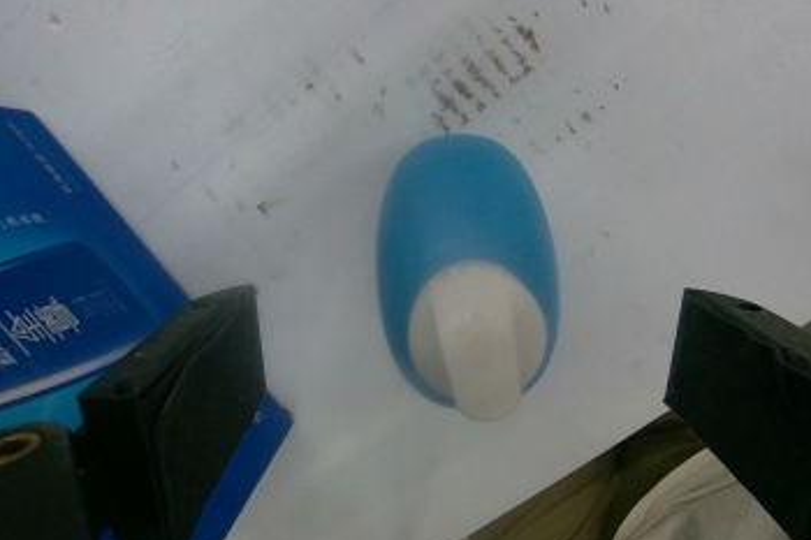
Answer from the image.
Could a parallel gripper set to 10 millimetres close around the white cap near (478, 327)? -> No
